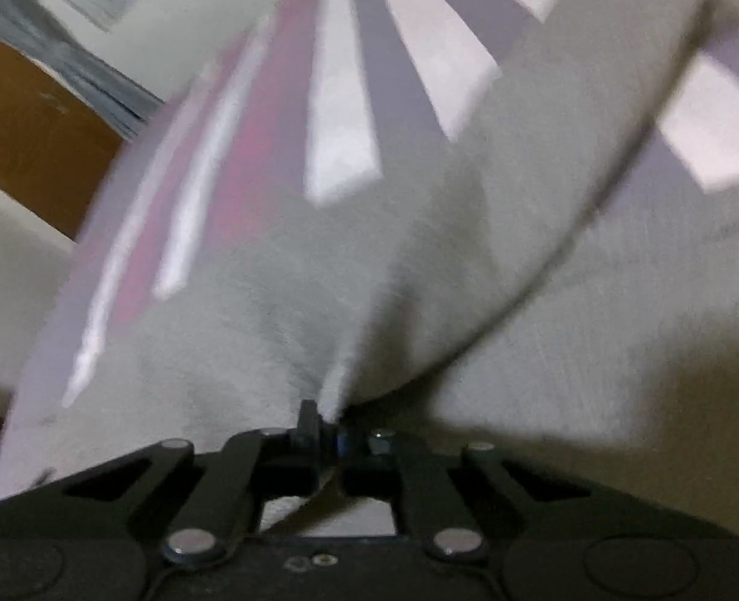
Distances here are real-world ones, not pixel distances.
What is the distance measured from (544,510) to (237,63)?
103.4 centimetres

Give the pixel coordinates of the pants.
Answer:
(338, 283)

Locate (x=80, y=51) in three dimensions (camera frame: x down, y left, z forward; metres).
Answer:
(-1.093, 1.207, 1.414)

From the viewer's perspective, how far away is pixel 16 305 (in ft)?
5.989

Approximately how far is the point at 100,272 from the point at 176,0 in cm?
145.5

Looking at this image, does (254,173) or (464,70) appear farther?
(254,173)

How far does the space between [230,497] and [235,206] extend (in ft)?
1.324

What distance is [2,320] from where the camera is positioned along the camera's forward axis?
1.725 meters

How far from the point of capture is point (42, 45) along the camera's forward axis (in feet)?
4.207

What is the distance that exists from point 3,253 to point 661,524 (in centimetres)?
271.6

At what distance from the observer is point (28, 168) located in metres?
1.813

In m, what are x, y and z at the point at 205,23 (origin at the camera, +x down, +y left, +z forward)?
(-1.160, 0.651, 1.514)

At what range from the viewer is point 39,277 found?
2.004 metres

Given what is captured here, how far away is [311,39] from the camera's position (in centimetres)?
61.8

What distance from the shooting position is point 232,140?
1.822ft

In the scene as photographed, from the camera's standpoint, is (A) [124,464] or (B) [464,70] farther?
(B) [464,70]

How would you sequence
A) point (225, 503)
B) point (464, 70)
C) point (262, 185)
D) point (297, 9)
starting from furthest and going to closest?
point (297, 9) > point (262, 185) > point (464, 70) > point (225, 503)

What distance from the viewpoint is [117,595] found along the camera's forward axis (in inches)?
1.55
